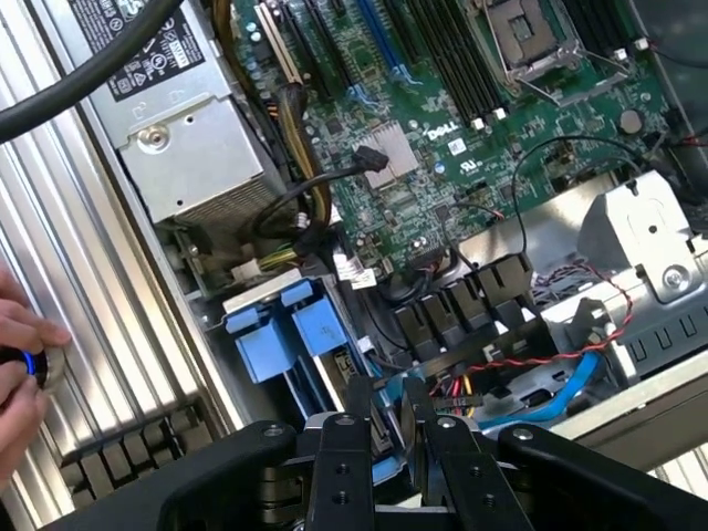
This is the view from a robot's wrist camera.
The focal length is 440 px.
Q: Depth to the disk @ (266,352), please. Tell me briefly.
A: The distance from the camera to the disk @ (266,352) is 23.3 cm.
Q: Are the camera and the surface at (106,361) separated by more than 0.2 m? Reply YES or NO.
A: YES.
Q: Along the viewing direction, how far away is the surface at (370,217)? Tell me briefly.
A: The estimated depth of the surface at (370,217) from the camera is 37.5 cm.
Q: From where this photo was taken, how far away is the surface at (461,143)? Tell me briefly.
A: The surface at (461,143) lies at roughly 37.7 cm from the camera.
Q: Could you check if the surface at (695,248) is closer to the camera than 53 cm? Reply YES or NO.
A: YES.
